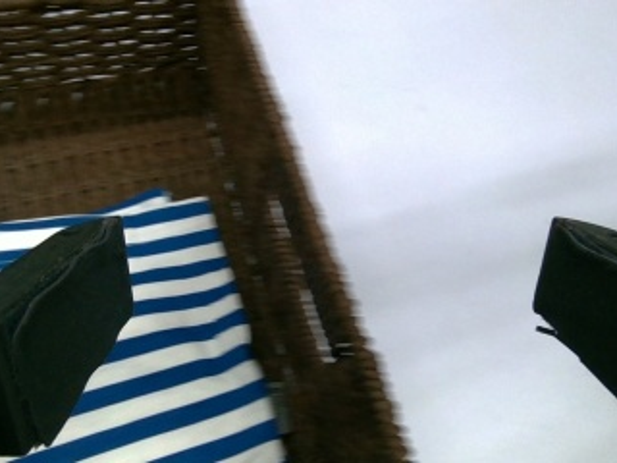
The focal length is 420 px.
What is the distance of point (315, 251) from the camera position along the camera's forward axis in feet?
0.478

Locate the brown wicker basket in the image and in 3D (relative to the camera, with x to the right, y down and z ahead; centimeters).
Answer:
(43, 107), at (-17.2, -8.1, 26.9)

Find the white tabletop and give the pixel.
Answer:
(477, 145)

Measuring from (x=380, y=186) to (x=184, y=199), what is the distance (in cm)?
13.9

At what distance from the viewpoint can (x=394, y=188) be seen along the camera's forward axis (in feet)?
0.996

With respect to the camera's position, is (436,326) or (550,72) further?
(550,72)

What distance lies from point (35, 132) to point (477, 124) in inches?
12.73

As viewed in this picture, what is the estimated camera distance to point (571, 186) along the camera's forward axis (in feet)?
1.109

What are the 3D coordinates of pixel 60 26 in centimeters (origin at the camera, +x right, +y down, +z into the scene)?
(-14.5, -12.0, 24.2)

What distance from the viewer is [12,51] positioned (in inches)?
9.63

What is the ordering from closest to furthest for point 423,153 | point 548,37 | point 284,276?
point 284,276 < point 423,153 < point 548,37

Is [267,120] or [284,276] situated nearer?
[267,120]

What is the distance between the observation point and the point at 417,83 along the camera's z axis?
0.350 metres

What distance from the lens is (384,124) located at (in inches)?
12.83

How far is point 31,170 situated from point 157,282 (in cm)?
11.5

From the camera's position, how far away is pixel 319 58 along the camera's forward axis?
34.0 centimetres

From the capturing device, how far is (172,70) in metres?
0.296

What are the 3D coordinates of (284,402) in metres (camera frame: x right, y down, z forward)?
(-0.012, 0.087, 0.212)

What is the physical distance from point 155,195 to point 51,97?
0.110m

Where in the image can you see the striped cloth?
(178, 338)
